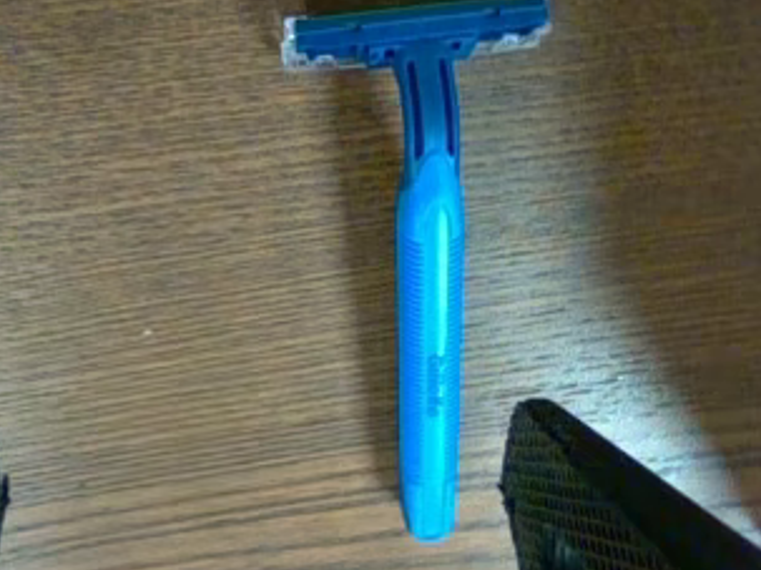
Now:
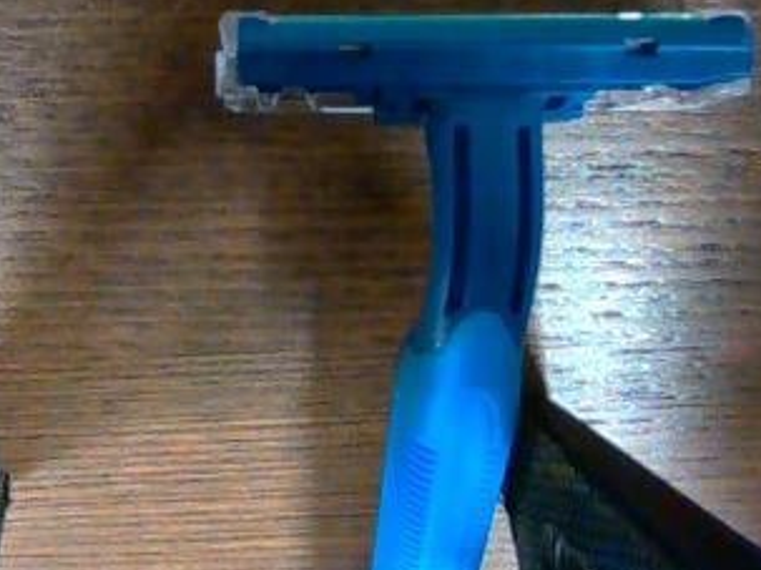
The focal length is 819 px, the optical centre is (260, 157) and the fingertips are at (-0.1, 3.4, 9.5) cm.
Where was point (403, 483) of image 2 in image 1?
[408, 273]
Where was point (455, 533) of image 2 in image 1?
[442, 295]
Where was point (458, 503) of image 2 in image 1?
[440, 276]
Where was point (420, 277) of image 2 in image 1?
[403, 165]
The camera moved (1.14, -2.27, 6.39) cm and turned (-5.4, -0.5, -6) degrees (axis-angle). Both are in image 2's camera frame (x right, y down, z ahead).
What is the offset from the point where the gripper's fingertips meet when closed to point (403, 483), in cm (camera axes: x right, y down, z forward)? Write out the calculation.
Match in image 1: (408, 273)
Lens distortion: small
Without the rotation = (408, 273) rotated by (5.4, 0.5, 6) degrees = (405, 210)
Shift in y = 210 - 483 = -273 px
Pixels from centre = 210 - 157 = 53 px
Depth = (focal length * move down - pixels from centre * move ahead) / shift = (819 * (-2.27) - 53 * 6.39) / (-273) = (-1859.13 - 338.67) / (-273) = -2197.8 / (-273) = 8.1 cm
Right of the camera = (x - centre x) * depth / focal length = (403 - 260) * 8.1 / 819 = 1.4 cm
Down from the camera = (y - centre y) * depth / focal length = (483 - 157) * 8.1 / 819 = 3.2 cm
Offset = (right, down, depth) - fingertips = (1.4, 3.2, 8.1) - (-0.1, 3.4, 9.5) = (1.5, -0.2, -1.4) cm
Between the fingers? yes
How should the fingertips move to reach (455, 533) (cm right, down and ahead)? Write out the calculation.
Match in image 1: (442, 295)
Lens distortion: small
Without the rotation = (442, 295) rotated by (5.4, 0.5, 6) degrees = (436, 235)
Shift in y = 235 - 533 = -298 px
Pixels from centre = 235 - 157 = 78 px
Depth = (focal length * move down - pixels from centre * move ahead) / shift = (819 * (-2.27) - 78 * 6.39) / (-298) = (-1859.13 - 498.42) / (-298) = -2357.55 / (-298) = 7.9 cm
Right of the camera = (x - centre x) * depth / focal length = (455 - 260) * 7.9 / 819 = 1.9 cm
Down from the camera = (y - centre y) * depth / focal length = (533 - 157) * 7.9 / 819 = 3.6 cm
Offset = (right, down, depth) - fingertips = (1.9, 3.6, 7.9) - (-0.1, 3.4, 9.5) = (2.0, 0.2, -1.6) cm
Between the fingers? maybe
